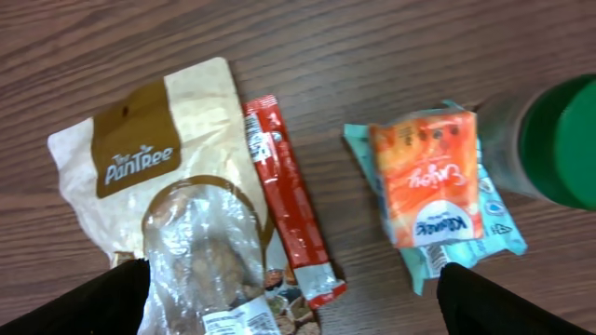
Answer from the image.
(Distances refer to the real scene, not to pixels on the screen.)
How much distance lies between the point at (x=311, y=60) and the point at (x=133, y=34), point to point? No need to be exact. I get 13 centimeters.
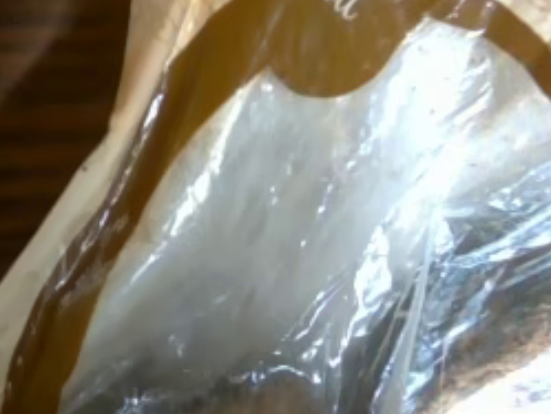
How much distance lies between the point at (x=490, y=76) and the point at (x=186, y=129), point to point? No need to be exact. I get 4 centimeters.
